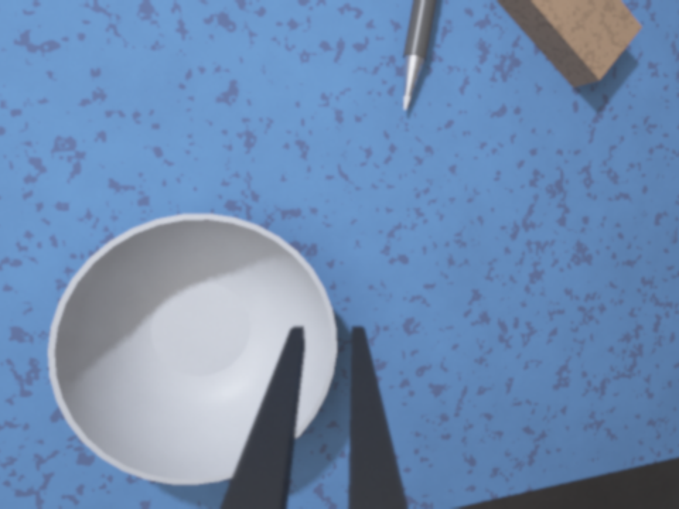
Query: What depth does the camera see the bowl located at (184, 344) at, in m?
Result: 0.374
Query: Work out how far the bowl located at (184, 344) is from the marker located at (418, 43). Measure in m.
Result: 0.248
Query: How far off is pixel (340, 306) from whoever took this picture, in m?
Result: 0.399
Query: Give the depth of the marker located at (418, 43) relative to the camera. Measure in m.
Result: 0.375
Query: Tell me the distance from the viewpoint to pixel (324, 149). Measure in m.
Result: 0.384
